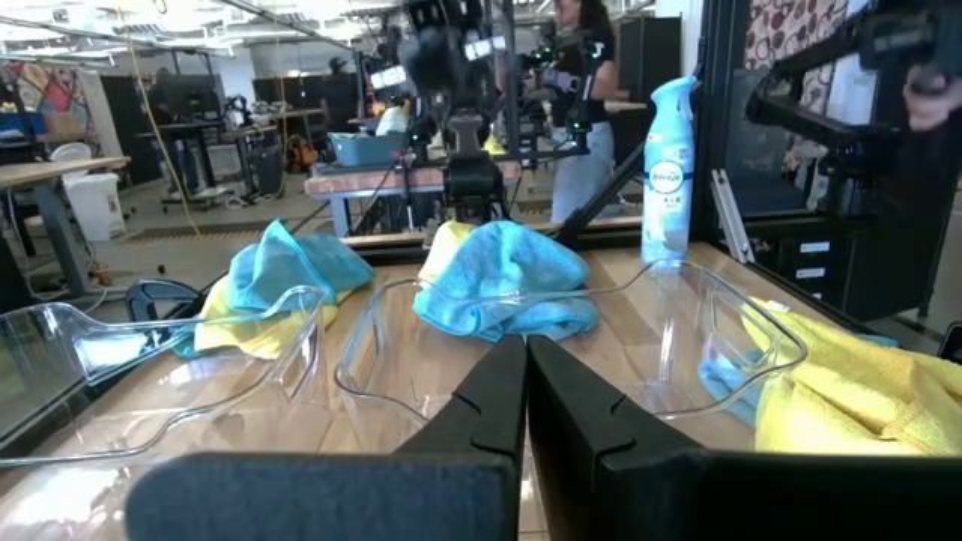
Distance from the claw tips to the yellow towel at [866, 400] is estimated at 26.3 centimetres.
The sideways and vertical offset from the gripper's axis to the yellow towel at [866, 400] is 20.2 centimetres right and 10.2 centimetres down.
